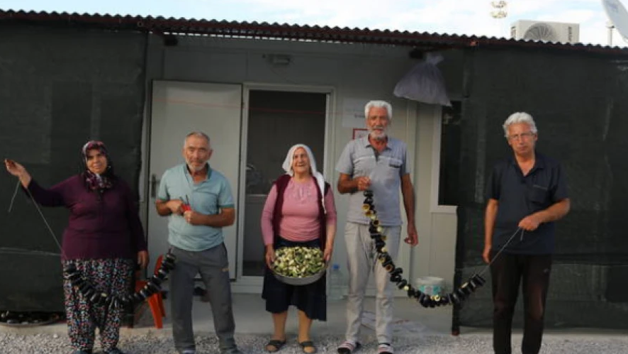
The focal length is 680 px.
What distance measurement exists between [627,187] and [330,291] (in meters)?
2.89

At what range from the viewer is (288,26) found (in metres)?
4.85

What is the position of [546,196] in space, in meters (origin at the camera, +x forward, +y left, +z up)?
(4.28, -1.46, -0.12)

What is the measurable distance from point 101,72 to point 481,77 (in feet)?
9.17

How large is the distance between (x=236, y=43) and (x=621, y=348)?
424cm

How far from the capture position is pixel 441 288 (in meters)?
6.71

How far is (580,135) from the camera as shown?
5202mm

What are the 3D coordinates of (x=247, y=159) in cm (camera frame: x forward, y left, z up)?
(719, 71, 18)

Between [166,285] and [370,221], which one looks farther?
[166,285]

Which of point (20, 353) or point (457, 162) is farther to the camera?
point (457, 162)

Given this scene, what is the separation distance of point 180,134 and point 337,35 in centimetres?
228

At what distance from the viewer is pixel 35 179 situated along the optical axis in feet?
15.6

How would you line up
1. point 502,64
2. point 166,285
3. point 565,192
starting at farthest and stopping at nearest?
point 166,285, point 502,64, point 565,192

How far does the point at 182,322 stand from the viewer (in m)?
4.49

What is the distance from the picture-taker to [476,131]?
16.8ft

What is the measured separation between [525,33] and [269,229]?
379 cm

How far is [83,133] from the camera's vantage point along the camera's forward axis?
4812mm

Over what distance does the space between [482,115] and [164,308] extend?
9.85 feet

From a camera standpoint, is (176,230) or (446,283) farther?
(446,283)

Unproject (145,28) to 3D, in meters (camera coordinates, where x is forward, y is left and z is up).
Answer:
(4.83, 1.21, 1.06)

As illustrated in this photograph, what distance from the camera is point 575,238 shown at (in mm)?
5228

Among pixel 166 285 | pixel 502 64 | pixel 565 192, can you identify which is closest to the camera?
pixel 565 192

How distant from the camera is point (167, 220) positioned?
6570 mm
